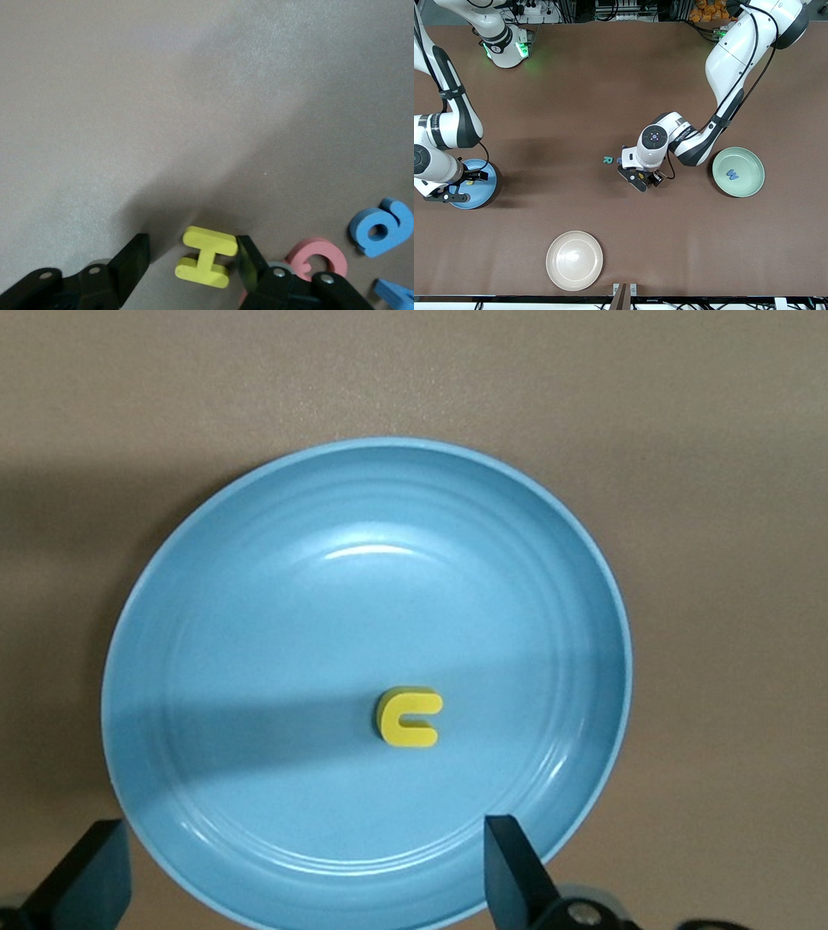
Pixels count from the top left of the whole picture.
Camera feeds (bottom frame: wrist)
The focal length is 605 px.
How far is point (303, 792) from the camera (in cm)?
24.1
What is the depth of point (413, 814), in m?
0.251
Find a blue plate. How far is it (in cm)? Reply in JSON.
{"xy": [237, 621], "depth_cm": 22.0}
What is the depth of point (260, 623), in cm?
22.2
